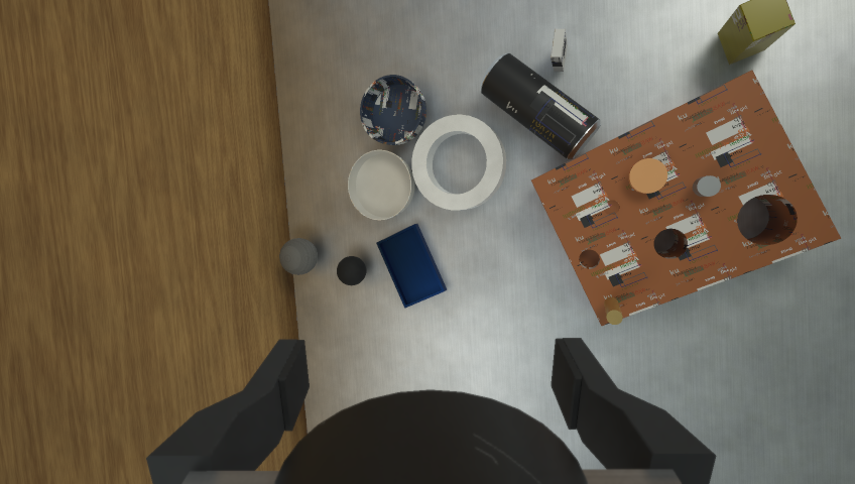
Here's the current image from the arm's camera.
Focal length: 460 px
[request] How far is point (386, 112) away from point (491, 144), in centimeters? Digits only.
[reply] 15.3
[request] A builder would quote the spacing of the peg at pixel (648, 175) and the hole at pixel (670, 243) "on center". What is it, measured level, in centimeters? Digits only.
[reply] 6.9
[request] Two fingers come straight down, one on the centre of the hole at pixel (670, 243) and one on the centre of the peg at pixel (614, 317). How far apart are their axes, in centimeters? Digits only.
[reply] 8.2
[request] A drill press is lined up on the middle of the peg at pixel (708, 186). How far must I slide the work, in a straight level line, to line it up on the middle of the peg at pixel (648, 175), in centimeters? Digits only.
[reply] 5.0
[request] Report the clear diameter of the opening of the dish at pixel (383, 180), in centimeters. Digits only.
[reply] 8.8
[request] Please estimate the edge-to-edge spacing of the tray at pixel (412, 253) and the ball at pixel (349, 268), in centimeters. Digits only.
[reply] 2.7
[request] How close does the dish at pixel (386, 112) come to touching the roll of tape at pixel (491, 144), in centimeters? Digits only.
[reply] 0.7
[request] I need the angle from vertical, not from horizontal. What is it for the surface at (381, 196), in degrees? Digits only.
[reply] 90
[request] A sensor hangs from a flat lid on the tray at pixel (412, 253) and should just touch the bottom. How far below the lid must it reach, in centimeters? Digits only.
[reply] 0.8
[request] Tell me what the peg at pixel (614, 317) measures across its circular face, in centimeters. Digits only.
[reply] 1.4
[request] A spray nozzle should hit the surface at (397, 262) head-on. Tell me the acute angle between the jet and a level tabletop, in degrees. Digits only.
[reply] 89
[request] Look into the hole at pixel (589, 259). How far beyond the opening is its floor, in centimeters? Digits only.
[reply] 1.4
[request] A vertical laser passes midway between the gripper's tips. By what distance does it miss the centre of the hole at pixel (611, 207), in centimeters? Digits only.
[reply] 9.0
